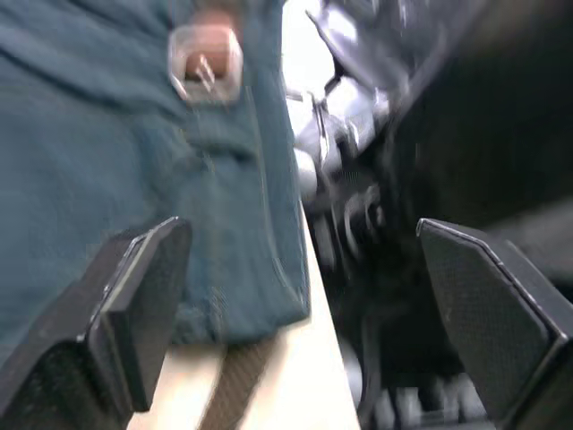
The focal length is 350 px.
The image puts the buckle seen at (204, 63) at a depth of 24.7 centimeters.
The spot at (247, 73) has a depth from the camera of 26.7 centimeters.
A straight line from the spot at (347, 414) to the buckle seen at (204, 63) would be 24.0 centimeters long.
